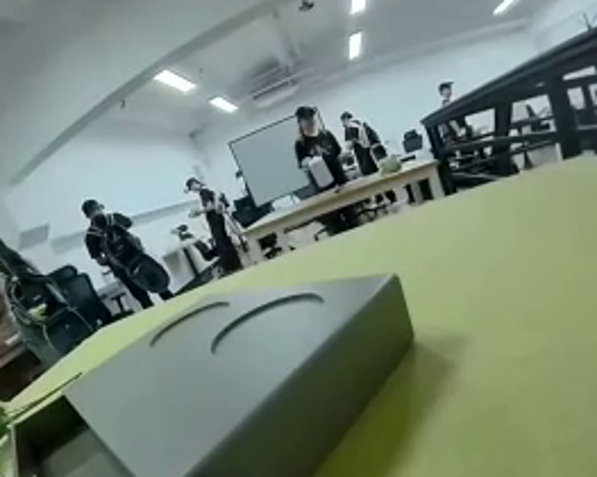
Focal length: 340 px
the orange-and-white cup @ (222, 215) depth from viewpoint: No orange-and-white cup in this image
estimated 3D distance, the spot at pixel (464, 85) to the spot at pixel (26, 187): 6.54 metres
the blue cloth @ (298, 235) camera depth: Not in view
dist the spot at pixel (341, 296) to the spot at pixel (48, 260): 3.75 metres
dist the box @ (244, 350) to the spot at pixel (561, 378): 0.17 metres
